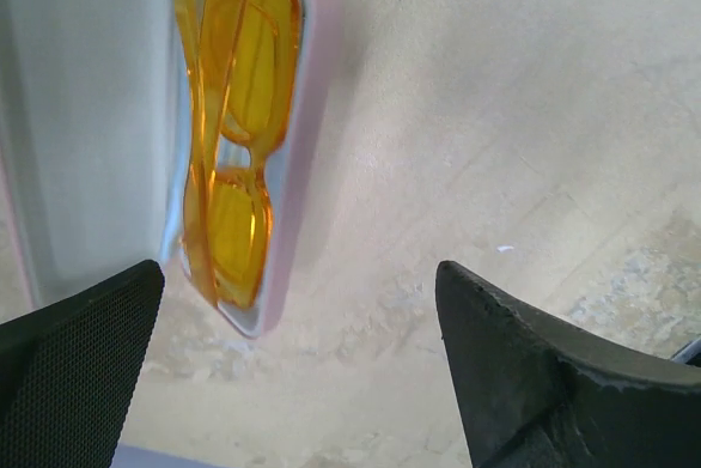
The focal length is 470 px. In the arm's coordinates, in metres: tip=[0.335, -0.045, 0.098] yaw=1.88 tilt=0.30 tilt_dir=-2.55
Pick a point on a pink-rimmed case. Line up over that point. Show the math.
Pink-rimmed case: pixel (74, 222)
Where the gripper would land: (321, 155)
Gap right in the picture: about -0.133 m
Gap up in the picture: about -0.044 m
Picture right, in the arm's axes = (cos(yaw), sin(yaw)) = (cos(1.88), sin(1.88)) = (-0.304, 0.953)
Picture up, in the arm's axes = (-sin(yaw), cos(yaw)) = (-0.953, -0.304)
Move = gap right * picture right + gap up * picture up = -0.133 * (-0.304, 0.953) + (-0.044) * (-0.953, -0.304) = (0.082, -0.113) m
New position = tip + move = (0.335, -0.045) + (0.082, -0.113) = (0.417, -0.158) m
Distance to move = sqrt(0.082^2 + (-0.113)^2) = 0.140 m
Already lined up (within 0.02 m)? 0.140 >= 0.02, so no
